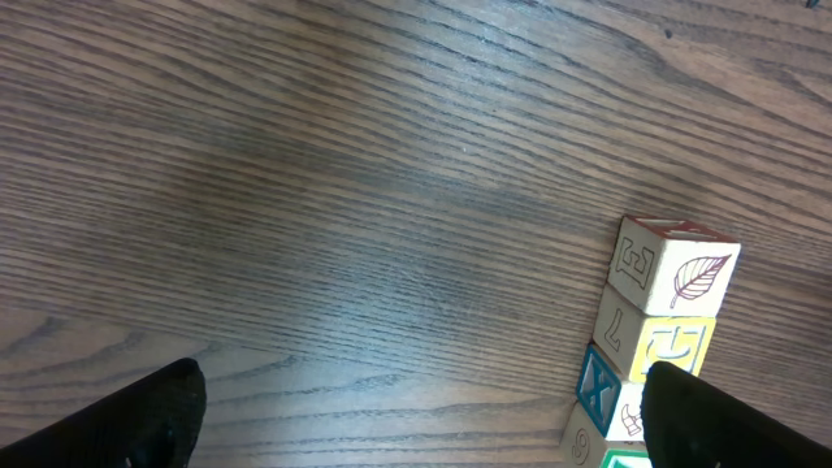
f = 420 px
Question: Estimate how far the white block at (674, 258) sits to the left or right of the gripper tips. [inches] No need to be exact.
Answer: Estimate: 4in to the right.

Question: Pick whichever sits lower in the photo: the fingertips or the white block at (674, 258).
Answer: The fingertips are lower in the photo.

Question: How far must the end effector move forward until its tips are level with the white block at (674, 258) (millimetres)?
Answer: I'd say 61mm.

